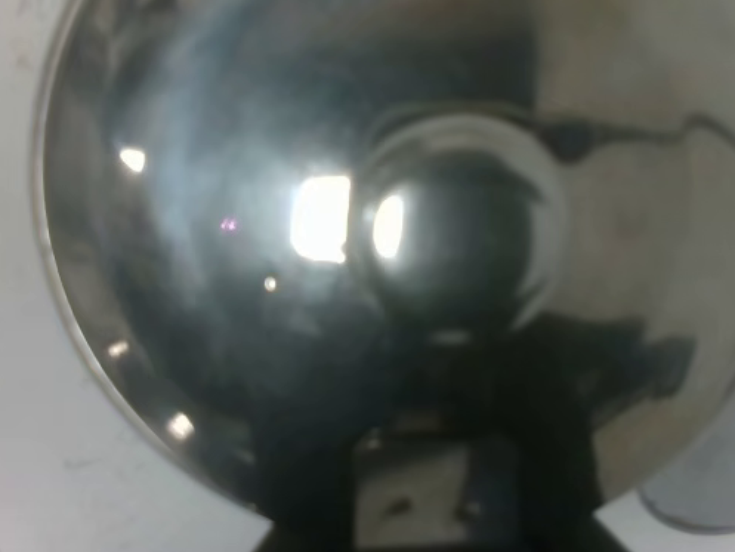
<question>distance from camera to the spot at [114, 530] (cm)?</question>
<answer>30.0cm</answer>
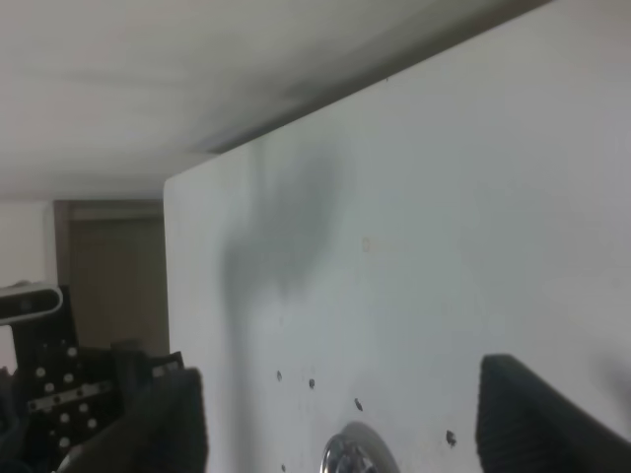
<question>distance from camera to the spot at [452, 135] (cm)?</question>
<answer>30.4cm</answer>
